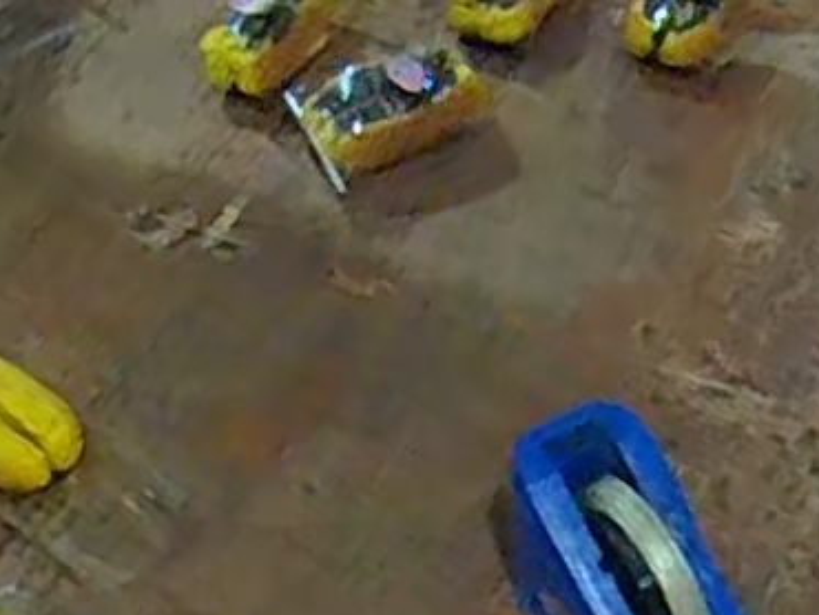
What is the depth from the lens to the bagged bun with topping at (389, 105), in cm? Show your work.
Edges: (320, 145), (470, 65)
Actual size across the line of sight ~ 11.7 cm
Size in the image = sqrt((470 - 320)**2 + (145 - 65)**2) = 170 px
Focal length ~ 1310 px
Depth = focal length * actual size / size in the image = 1310 * 11.7 / 170 = 90.2 cm
